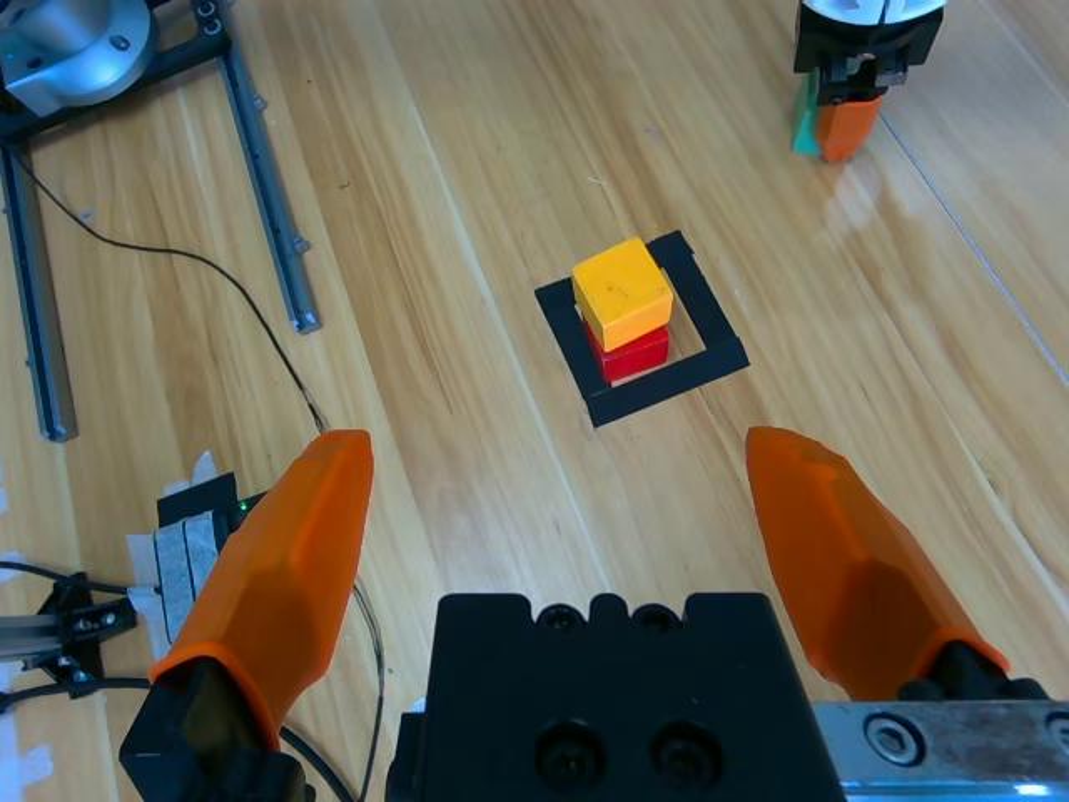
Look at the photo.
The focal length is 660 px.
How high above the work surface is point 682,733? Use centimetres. 31.3 cm
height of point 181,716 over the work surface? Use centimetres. 31.5 cm
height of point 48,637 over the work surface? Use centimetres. 3.2 cm
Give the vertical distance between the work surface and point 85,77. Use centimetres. 4.7 cm
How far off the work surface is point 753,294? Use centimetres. 0.0 cm
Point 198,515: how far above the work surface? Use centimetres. 1.7 cm
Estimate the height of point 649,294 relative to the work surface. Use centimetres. 8.1 cm
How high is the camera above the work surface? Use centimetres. 39.0 cm
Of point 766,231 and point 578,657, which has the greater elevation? Point 578,657
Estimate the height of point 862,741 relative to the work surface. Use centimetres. 30.6 cm
